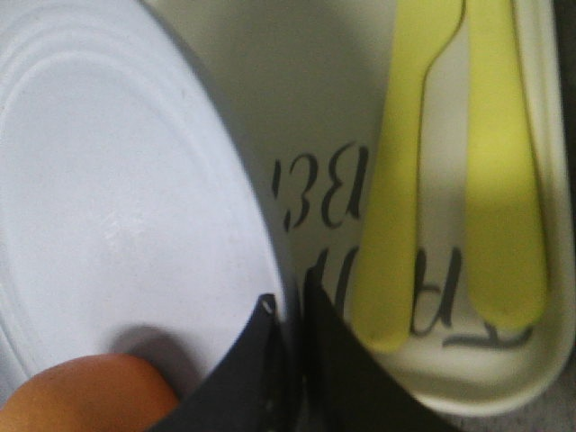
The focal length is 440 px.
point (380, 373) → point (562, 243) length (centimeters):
7.5
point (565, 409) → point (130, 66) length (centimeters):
16.4
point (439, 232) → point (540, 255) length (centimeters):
3.0
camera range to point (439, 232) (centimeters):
14.5
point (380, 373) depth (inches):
3.0
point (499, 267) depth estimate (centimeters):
13.1
